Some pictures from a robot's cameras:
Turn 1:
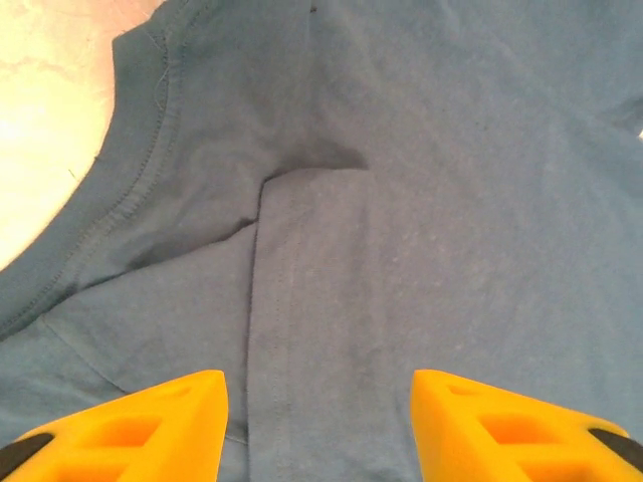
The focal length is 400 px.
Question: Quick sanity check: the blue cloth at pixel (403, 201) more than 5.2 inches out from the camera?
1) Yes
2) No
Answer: 1

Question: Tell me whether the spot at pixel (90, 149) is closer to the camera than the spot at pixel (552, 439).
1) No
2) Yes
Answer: 1

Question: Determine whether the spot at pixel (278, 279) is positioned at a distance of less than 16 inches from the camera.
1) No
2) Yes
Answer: 2

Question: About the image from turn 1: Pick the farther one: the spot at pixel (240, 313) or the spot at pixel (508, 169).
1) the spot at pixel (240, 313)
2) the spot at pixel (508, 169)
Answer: 2

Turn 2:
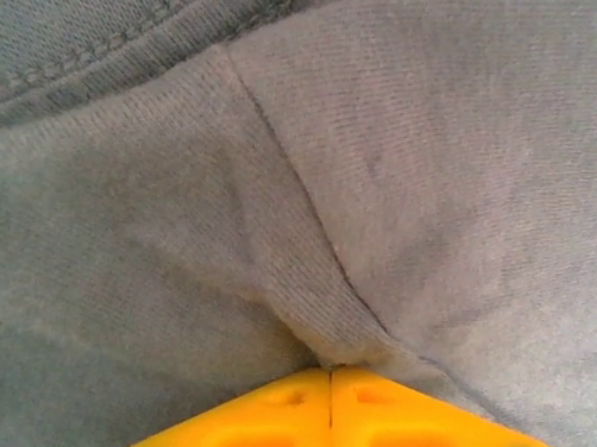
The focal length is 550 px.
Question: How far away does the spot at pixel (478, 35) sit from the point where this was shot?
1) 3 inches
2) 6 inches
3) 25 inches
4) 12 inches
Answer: 1

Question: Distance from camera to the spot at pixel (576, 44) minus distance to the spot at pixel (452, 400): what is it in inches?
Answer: -1 inch.

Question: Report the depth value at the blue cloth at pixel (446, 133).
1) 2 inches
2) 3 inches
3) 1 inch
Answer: 2

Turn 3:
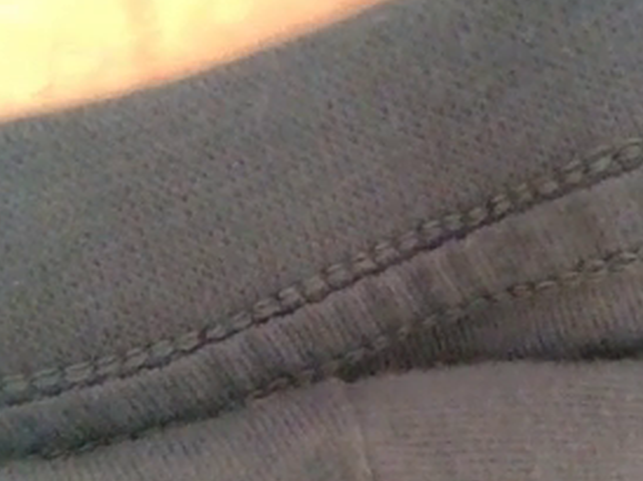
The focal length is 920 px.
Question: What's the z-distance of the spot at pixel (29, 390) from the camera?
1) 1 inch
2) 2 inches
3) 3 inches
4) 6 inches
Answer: 3

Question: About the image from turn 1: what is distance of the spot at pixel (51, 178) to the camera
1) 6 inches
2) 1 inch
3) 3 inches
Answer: 1

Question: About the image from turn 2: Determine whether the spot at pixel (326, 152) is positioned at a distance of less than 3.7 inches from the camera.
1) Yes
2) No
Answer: 1

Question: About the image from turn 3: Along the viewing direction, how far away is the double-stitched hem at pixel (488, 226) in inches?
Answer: 3 inches.

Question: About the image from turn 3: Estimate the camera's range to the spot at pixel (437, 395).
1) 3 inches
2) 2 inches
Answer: 1

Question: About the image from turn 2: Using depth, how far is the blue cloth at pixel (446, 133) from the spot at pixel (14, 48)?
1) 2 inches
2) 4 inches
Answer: 1

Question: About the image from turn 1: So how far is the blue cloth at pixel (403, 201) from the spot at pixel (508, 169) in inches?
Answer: 3 inches.

